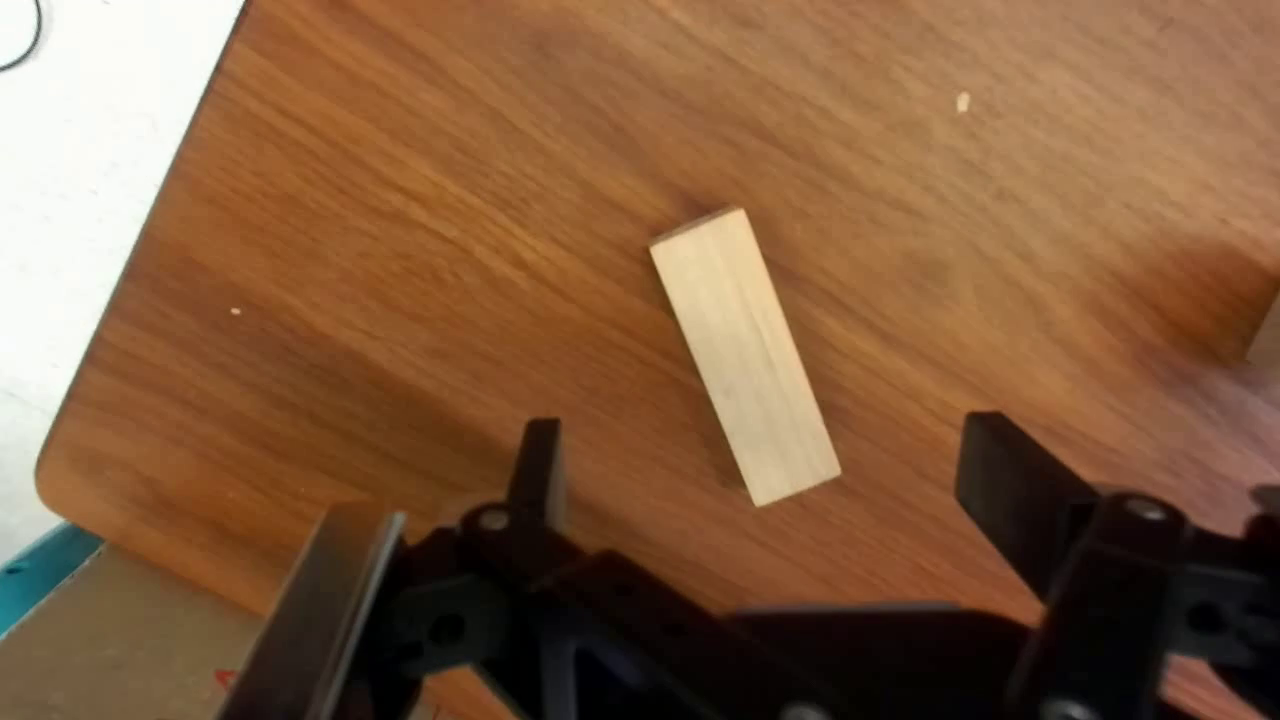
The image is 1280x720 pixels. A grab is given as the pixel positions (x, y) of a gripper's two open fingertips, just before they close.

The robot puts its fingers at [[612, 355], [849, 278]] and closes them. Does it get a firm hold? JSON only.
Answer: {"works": true}

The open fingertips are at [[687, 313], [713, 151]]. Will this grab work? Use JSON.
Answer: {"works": false, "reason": "finger_hits_object"}

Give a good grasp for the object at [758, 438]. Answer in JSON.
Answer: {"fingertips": [[667, 384], [821, 323]]}

